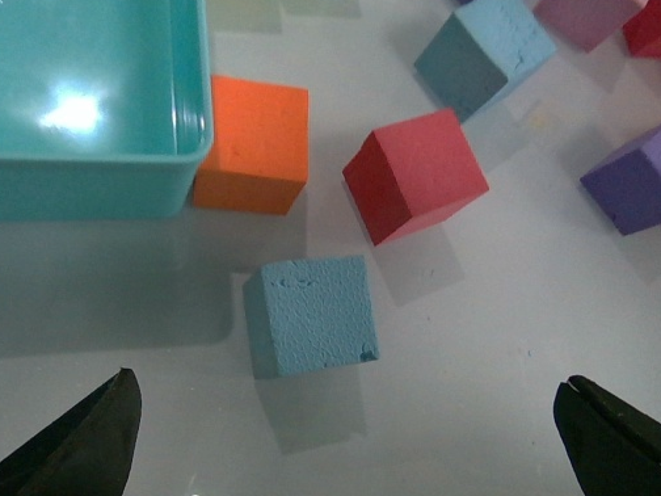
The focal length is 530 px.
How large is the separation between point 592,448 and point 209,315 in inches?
10.05

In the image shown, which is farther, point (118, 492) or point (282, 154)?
point (282, 154)

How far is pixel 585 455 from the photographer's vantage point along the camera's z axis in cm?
9.3

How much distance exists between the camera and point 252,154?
291 millimetres

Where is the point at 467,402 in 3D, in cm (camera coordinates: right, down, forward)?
(9.2, 10.4, 35.2)

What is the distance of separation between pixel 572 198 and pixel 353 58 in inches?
8.17

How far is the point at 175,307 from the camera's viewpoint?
1.025 feet

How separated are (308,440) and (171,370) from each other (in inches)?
3.67

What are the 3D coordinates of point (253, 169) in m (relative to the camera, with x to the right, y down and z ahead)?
(-0.042, -0.043, 0.288)

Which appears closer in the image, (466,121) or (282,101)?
(282,101)

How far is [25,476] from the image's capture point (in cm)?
6.6

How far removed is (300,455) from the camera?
0.31 m

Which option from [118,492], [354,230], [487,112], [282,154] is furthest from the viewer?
[487,112]

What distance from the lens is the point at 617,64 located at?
498 millimetres

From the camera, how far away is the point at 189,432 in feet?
0.96

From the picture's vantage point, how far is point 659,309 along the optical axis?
42.8 cm

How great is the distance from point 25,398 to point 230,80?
0.21 metres

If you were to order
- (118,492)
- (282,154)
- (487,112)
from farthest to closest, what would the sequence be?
(487,112) > (282,154) > (118,492)

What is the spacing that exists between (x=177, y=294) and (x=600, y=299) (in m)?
0.32

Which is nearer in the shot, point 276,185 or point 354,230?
point 276,185

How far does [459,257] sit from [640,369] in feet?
0.55

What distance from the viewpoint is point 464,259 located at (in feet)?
1.27

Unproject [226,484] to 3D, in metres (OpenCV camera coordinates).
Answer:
(-0.060, 0.137, 0.290)
